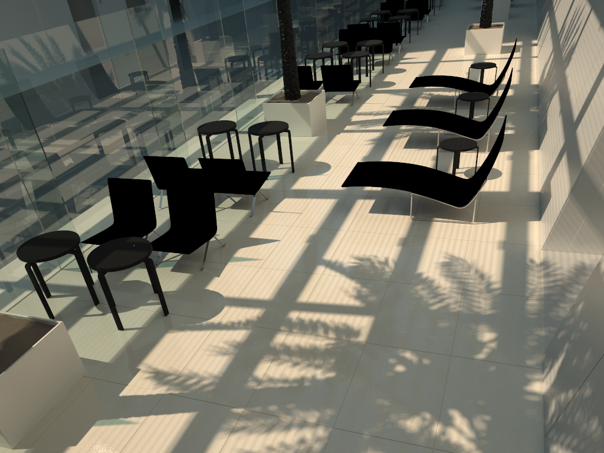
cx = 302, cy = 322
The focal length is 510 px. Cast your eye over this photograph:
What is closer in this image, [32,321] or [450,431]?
[450,431]

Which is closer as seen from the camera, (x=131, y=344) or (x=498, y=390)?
(x=498, y=390)

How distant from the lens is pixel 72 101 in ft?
22.0

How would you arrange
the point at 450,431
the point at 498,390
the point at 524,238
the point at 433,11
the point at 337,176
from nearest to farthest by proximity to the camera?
1. the point at 450,431
2. the point at 498,390
3. the point at 524,238
4. the point at 337,176
5. the point at 433,11

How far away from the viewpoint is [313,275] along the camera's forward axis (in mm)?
6215

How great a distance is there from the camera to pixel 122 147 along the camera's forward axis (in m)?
7.70

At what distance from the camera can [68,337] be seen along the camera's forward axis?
4.85 metres

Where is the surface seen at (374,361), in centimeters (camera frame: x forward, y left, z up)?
(489, -69, -37)

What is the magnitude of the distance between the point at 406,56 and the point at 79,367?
47.6 feet

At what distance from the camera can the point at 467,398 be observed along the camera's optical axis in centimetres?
442

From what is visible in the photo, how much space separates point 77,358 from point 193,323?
1.23m

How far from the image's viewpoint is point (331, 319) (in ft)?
17.9

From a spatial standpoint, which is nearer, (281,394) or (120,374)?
(281,394)

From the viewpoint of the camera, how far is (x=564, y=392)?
12.8ft

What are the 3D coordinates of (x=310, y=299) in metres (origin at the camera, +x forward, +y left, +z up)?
(5.81, -0.10, 0.25)

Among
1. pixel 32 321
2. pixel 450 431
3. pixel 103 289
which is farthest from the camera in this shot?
pixel 103 289

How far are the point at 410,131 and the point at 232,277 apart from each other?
576 centimetres

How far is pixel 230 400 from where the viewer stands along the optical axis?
466 centimetres

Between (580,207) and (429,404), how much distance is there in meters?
3.14

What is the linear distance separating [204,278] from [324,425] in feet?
9.42

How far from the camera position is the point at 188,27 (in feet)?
29.0

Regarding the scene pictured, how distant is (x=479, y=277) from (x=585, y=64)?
383 cm

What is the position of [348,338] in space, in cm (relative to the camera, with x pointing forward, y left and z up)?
(520, -47, -17)
